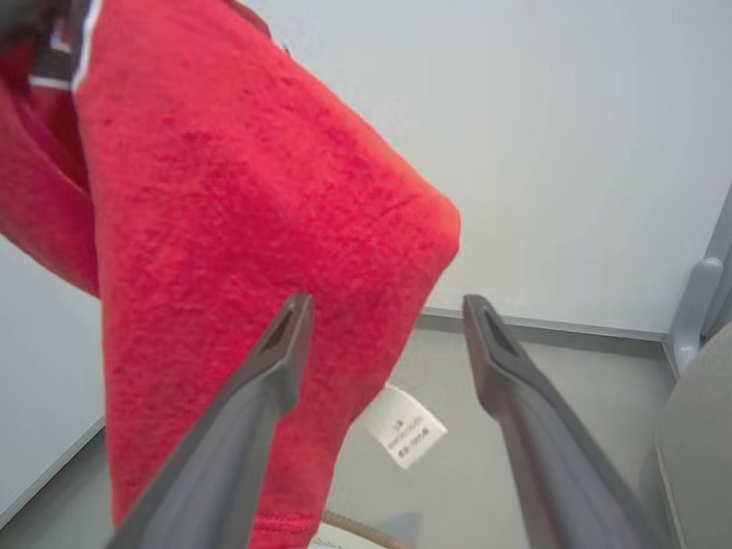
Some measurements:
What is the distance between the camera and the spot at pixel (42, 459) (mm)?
551 mm.
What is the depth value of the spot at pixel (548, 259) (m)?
Approximately 0.655 m.
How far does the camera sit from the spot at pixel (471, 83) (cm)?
Roughly 55.9 cm from the viewpoint.
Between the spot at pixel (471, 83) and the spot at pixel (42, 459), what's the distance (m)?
The distance is about 0.876 m.
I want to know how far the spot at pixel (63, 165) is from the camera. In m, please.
0.117 m, roughly.
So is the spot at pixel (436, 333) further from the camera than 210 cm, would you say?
No.
